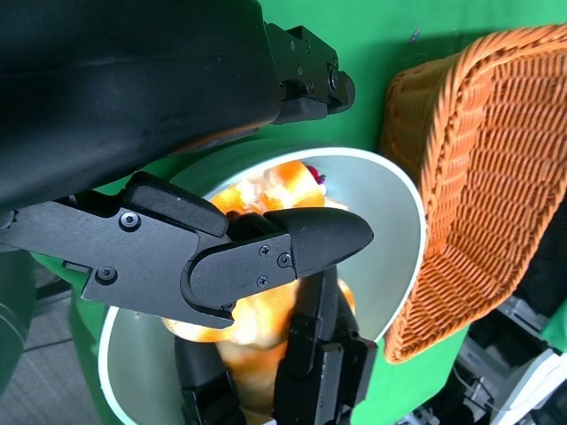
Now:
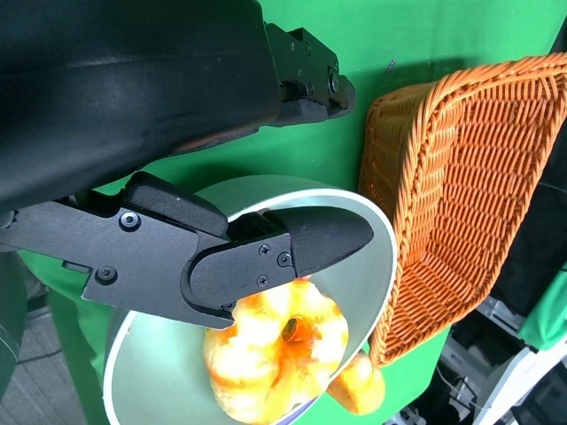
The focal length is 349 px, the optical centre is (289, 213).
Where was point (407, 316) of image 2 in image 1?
[426, 311]
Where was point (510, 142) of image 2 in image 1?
[545, 123]
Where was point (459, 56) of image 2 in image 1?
[491, 27]
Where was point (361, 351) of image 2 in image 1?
[376, 346]
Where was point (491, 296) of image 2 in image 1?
[513, 293]
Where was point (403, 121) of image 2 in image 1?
[428, 94]
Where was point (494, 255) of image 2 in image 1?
[522, 248]
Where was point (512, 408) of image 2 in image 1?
[531, 411]
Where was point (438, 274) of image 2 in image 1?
[460, 268]
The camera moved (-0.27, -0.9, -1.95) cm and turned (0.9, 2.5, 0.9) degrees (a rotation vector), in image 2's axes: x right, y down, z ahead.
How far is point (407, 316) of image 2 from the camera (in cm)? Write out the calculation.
Match in image 1: (426, 311)
Lens distortion: small
Without the rotation = (426, 311) rotated by (-0.9, -2.5, -0.9) degrees = (411, 313)
Parallax in x = 411 - 407 = 4 px, too small to triangulate
Depth by eye ≈ 39.2 cm
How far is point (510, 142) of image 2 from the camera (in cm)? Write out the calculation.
Match in image 1: (545, 123)
Lens distortion: small
Without the rotation = (545, 123) rotated by (-0.9, -2.5, -0.9) degrees = (520, 128)
Parallax in y = 128 - 142 = -14 px
Pixels from centre = 128 - 213 = -85 px
Depth = (focal length · move down - pixels from centre · move ahead) / parallax = (349 · (-0.9) - (-85) · (-1.95)) / (-14) = (-314.1 - 165.75) / (-14) = -479.85 / (-14) = 34.3 cm
